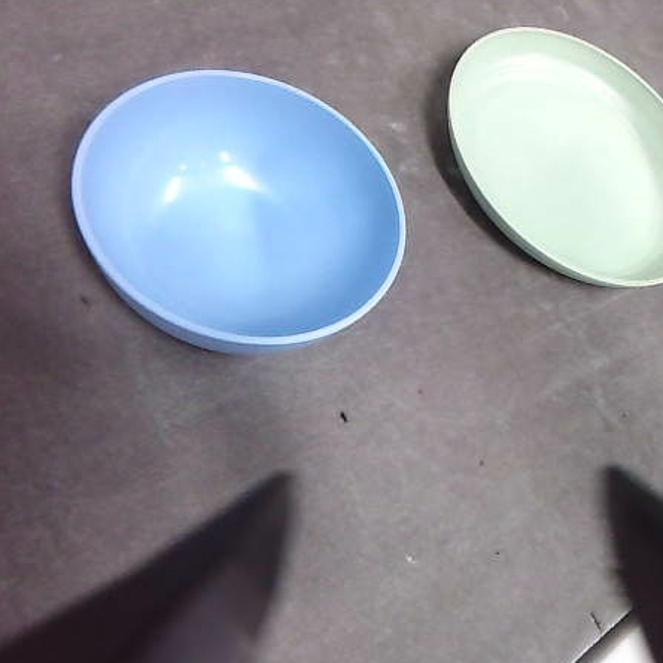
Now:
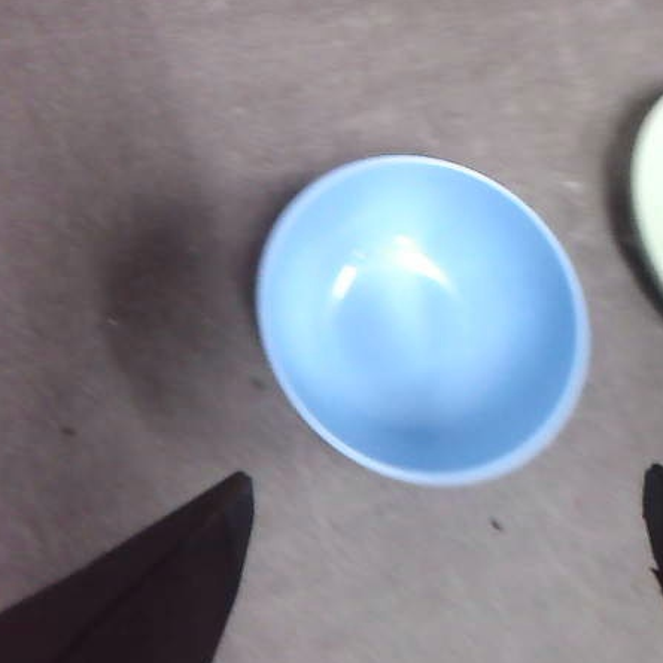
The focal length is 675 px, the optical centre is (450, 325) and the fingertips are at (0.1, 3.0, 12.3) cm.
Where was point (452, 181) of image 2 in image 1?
[269, 95]
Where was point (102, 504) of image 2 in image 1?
out of view
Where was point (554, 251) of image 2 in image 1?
[374, 155]
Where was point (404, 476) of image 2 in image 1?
[233, 340]
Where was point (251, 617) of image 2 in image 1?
[88, 513]
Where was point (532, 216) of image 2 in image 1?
[351, 127]
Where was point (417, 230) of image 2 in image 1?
[240, 145]
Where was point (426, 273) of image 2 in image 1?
[252, 187]
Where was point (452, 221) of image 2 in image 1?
[274, 135]
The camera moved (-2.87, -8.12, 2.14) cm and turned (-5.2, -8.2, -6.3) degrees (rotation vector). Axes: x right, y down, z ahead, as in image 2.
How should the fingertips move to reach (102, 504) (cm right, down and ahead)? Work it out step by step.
Match in image 1: out of view, so can't triangulate
Estimated depth ≈ 26.6 cm
Right of the camera = (x − centre x) × depth / focal length = (102 − 450) × 26.6 / 675 = -13.7 cm
Down from the camera = (y − centre y) × depth / focal length = (504 − 325) × 26.6 / 675 = 7.1 cm
Offset = (right, down, depth) − fingertips = (-13.7, 7.1, 26.6) − (0.1, 3.0, 12.3) = (-13.8, 4.1, 14.3) cm
Between the fingers? no
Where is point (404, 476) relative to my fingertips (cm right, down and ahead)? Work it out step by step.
Match in image 1: (233, 340)
Lens distortion: small
Without the rotation = (233, 340) rotated by (5.2, 8.2, 6.3) degrees = (338, 261)
Parallax in y = 261 − 476 = -215 px
Pixels from centre = 261 − 325 = -64 px
Depth = (focal length × move down − pixels from centre × move ahead) / parallax = (675 × (-8.12) − (-64) × 2.14) / (-215) = (-5481 − (-136.96)) / (-215) = -5344.04 / (-215) = 24.9 cm
Right of the camera = (x − centre x) × depth / focal length = (404 − 450) × 24.9 / 675 = -1.7 cm
Down from the camera = (y − centre y) × depth / focal length = (476 − 325) × 24.9 / 675 = 5.6 cm
Offset = (right, down, depth) − fingertips = (-1.7, 5.6, 24.9) − (0.1, 3.0, 12.3) = (-1.8, 2.6, 12.6) cm
Between the fingers? no
